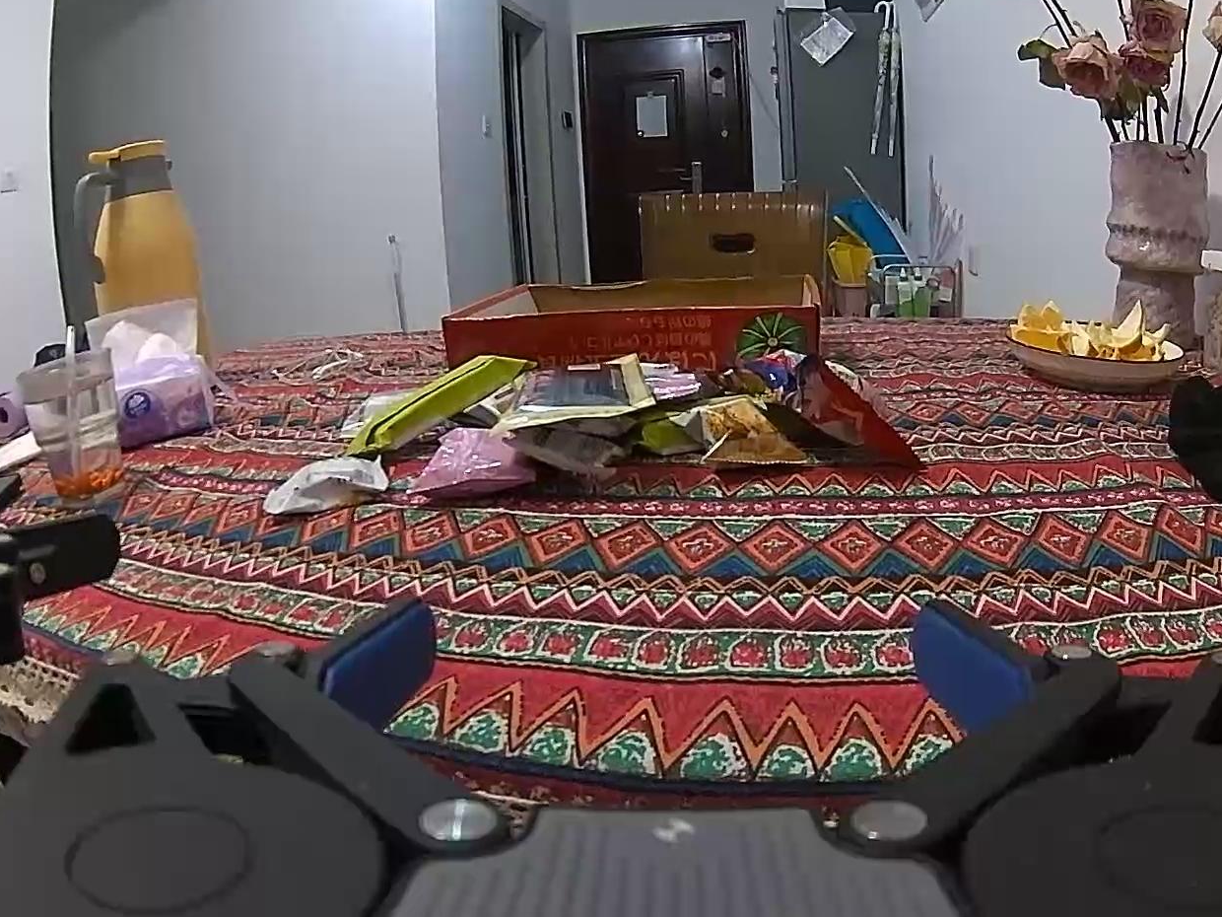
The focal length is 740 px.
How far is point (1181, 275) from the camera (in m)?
0.68
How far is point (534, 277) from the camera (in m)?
4.28
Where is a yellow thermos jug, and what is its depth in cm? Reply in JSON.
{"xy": [146, 252], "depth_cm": 64.5}
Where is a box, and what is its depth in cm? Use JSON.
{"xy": [700, 323], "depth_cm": 59.6}
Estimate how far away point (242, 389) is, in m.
0.73
